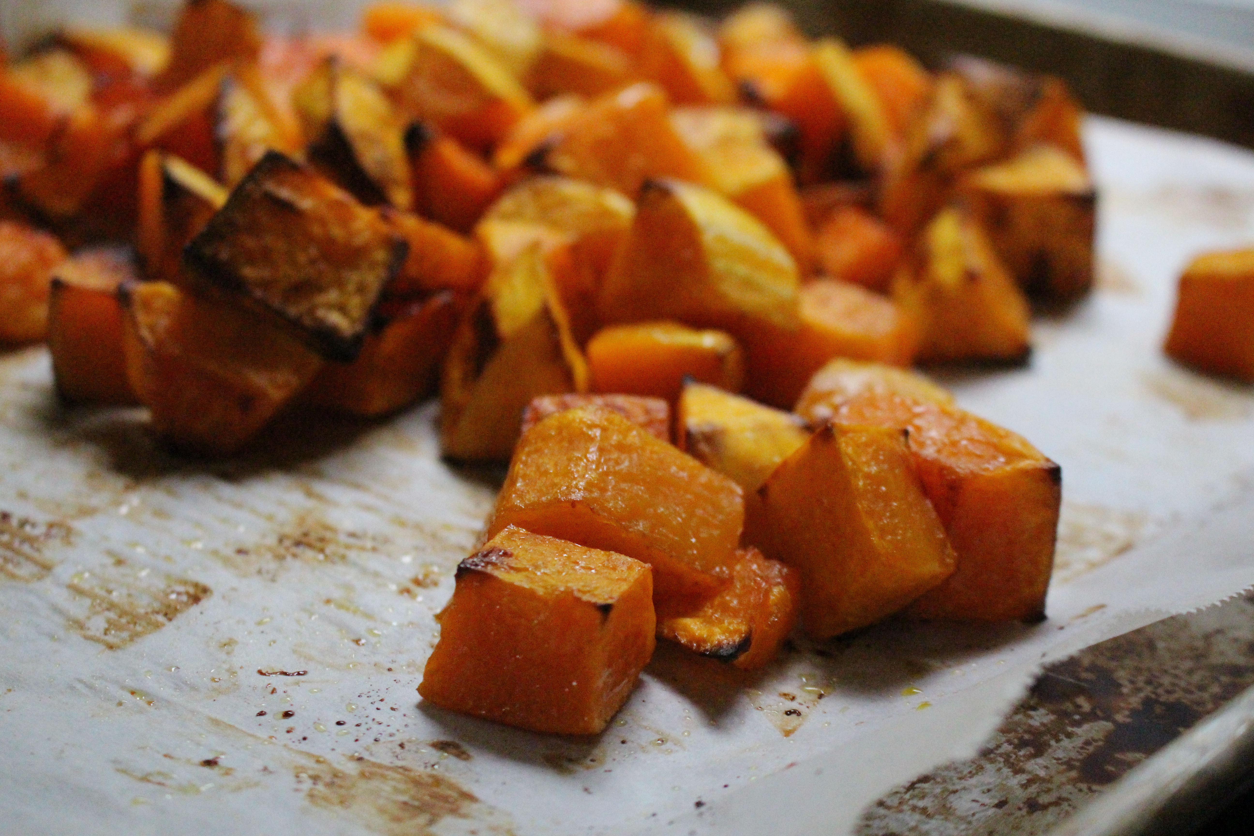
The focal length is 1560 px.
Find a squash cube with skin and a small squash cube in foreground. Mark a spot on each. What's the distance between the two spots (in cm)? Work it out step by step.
Squash cube with skin: pixel (623, 499), depth ≈ 17.4 cm
Small squash cube in foreground: pixel (543, 634), depth ≈ 16.1 cm
Gap in the image plane ≈ 1.6 cm
Depth gap = 17.4 - 16.1 = 1.3 cm
Total distance = √(gap in the image plane² + depth gap²) = √(1.6² + 1.3²) = 2.1 cm
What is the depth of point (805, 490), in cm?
18.2
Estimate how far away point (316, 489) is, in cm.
20.3
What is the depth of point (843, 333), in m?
0.228
